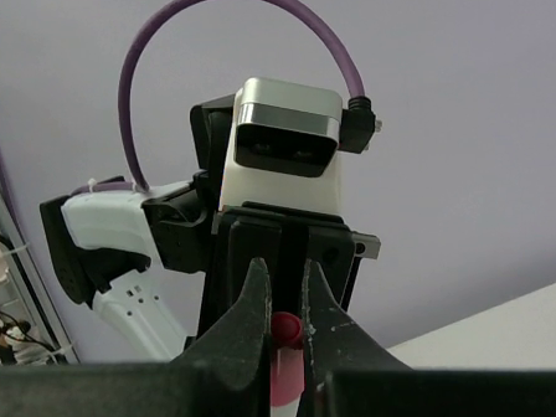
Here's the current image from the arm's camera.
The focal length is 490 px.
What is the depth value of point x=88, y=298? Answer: Point x=88, y=298 sits about 52.9 cm away.
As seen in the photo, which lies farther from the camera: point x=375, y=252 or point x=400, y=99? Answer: That's point x=400, y=99.
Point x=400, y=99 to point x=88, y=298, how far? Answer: About 55.3 cm apart.
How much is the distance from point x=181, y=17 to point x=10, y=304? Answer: Looks like 49.4 cm.
